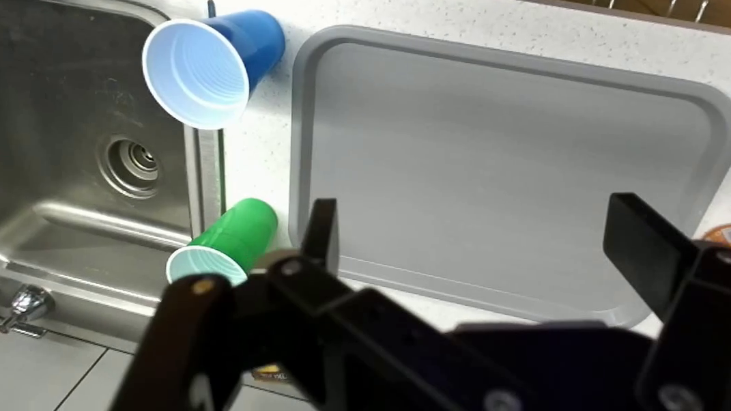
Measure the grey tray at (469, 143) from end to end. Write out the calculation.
True size ≈ 41.5 cm
Endpoints: (292, 148), (702, 215)
Size in pixels = sqrt((702 - 292)^2 + (215 - 148)^2) = 415 px
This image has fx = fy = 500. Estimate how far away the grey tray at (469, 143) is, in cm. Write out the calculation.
Distance = focal length * true size / size in pixels = 500 * 41.5 / 415 = 50.0 cm
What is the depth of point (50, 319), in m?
0.80
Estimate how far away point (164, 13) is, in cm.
51.0
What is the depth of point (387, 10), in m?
0.46
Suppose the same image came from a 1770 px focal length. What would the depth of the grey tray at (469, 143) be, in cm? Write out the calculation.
Distance = focal length * true size / size in pixels = 1770 * 41.5 / 415 = 177.0 cm
